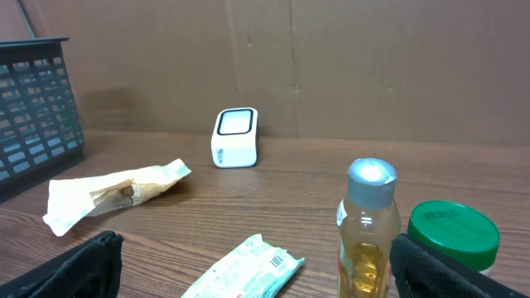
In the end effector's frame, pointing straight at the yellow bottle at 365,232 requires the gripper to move down.
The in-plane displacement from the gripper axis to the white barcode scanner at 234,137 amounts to 5.8 cm left and 13.0 cm down.
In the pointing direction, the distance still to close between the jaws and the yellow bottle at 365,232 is 6.9 cm.
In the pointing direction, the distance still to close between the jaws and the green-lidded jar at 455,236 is 9.9 cm.
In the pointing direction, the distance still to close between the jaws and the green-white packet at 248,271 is 13.2 cm.
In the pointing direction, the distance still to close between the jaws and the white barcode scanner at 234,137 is 41.5 cm.
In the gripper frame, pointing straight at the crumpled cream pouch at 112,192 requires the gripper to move down.
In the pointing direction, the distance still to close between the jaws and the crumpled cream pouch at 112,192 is 27.8 cm.
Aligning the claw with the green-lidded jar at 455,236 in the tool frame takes 15.9 cm right and 8.7 cm down.
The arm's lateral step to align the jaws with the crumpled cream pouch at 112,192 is 23.8 cm left.
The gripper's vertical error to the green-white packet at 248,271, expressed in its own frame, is 16.5 cm down.
